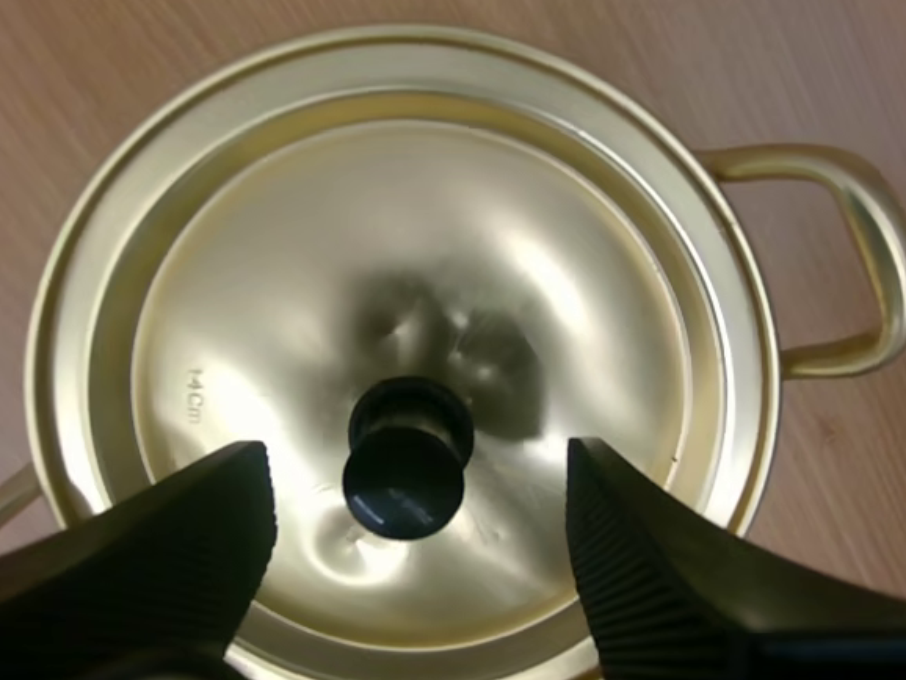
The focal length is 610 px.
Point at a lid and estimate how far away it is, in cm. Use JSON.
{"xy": [367, 206], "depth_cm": 13.6}
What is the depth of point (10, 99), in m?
0.185
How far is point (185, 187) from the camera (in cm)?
13.1
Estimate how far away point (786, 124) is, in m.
0.198
